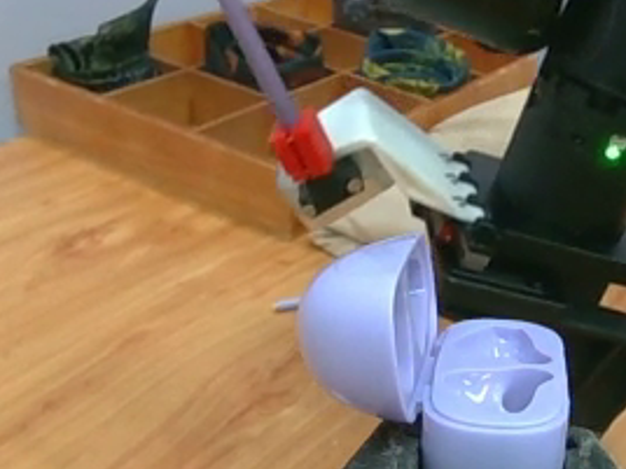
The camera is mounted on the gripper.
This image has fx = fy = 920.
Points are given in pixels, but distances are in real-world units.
The direct distance between point x=131, y=54 and point x=538, y=376 works out to 0.645 meters.
The distance between the lens and point x=465, y=262 is 0.328 meters.
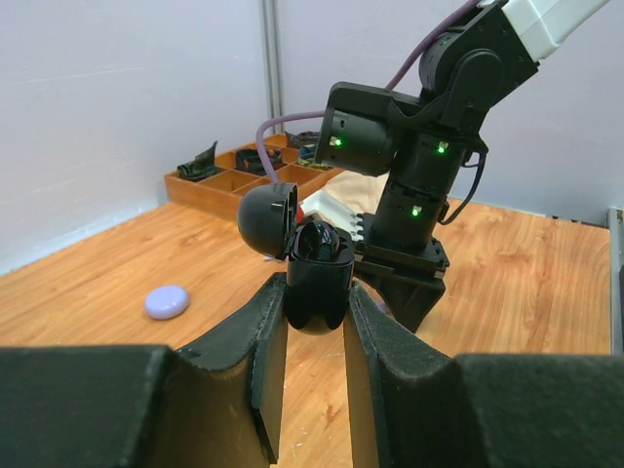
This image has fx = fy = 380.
The direct distance between point x=571, y=288 and point x=178, y=300 works out to 0.481 meters.
The distance between the lens and point x=191, y=260 is 0.549 meters.
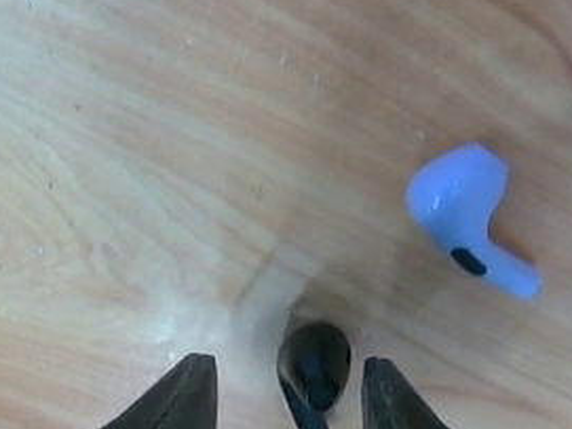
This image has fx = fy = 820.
The direct distance between point x=560, y=277 and point x=433, y=22 works out to 0.053 meters.
The distance between the lens and point x=560, y=277 is 0.144 meters.
